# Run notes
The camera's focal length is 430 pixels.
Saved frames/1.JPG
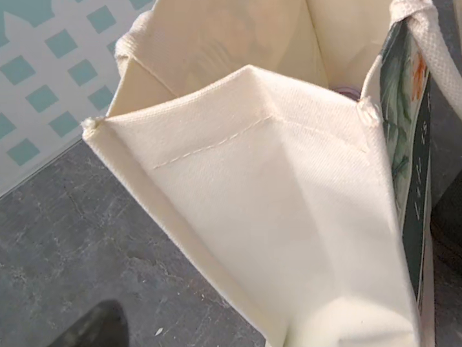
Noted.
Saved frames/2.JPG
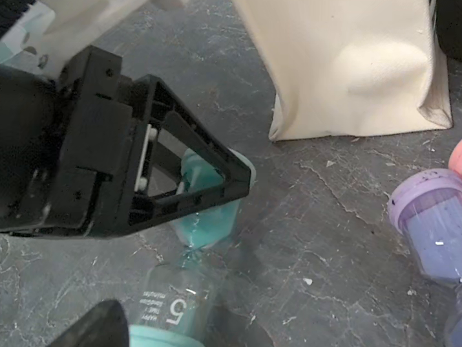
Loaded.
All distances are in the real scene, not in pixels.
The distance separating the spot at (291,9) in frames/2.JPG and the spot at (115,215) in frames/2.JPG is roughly 5.6in.
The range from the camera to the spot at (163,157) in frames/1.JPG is 7.8in.
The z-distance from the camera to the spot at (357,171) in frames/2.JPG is 11.1in.
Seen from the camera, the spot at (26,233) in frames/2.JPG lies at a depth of 8.1in.
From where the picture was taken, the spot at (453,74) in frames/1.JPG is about 7.1in away.
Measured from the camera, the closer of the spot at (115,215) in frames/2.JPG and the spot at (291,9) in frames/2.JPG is the spot at (115,215) in frames/2.JPG.
